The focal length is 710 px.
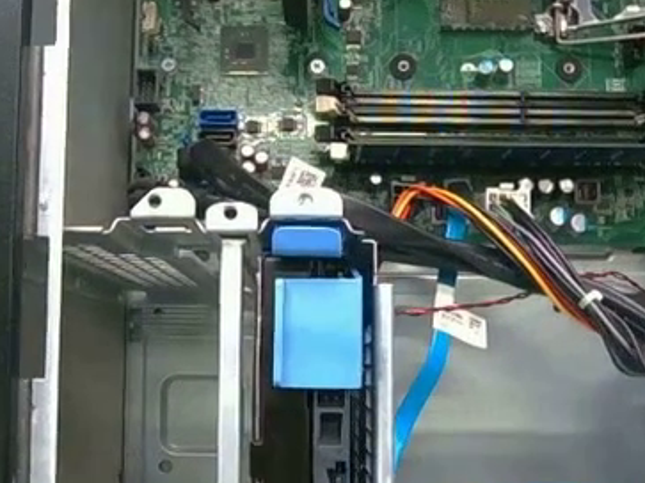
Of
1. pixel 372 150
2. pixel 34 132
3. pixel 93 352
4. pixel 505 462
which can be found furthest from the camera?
pixel 505 462

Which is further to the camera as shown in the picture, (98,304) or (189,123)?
(189,123)

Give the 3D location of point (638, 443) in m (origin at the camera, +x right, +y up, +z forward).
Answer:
(0.146, -0.093, 0.319)

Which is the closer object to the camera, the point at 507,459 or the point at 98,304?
the point at 98,304

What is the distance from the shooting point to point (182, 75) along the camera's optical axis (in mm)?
322

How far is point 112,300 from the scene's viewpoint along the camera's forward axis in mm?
293

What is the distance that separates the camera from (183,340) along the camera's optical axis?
0.318m

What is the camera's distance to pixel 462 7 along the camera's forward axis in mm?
331

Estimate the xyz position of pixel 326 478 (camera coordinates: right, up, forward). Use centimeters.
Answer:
(0.1, -5.7, 16.5)

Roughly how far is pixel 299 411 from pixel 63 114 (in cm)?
8.8

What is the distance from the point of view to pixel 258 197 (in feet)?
0.824

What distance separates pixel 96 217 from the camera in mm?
245

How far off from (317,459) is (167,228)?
0.230 ft

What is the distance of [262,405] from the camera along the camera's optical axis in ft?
0.547

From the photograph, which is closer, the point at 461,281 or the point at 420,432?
the point at 461,281

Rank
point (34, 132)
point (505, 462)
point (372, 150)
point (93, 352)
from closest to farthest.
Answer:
point (34, 132), point (93, 352), point (372, 150), point (505, 462)

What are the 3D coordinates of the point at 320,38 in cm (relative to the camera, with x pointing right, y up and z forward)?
(-0.1, 9.1, 32.8)

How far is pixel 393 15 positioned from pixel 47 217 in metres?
0.218

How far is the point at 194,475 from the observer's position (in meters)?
0.308

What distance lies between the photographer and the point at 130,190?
293mm

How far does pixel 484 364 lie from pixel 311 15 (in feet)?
0.562

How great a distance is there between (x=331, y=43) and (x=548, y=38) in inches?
3.86

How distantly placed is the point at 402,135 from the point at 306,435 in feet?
0.581
